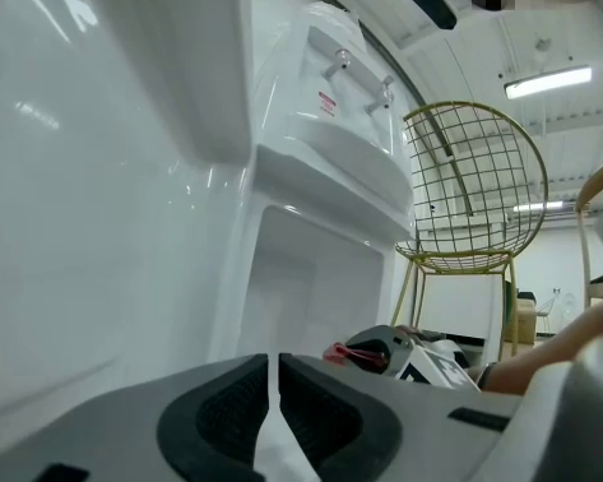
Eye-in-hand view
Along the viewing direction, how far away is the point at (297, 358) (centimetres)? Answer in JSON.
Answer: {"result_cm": 9.2}
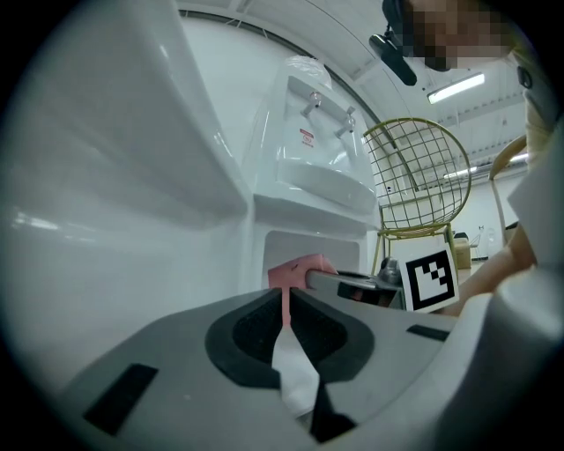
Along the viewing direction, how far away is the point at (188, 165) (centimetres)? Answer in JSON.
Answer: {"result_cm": 5.5}
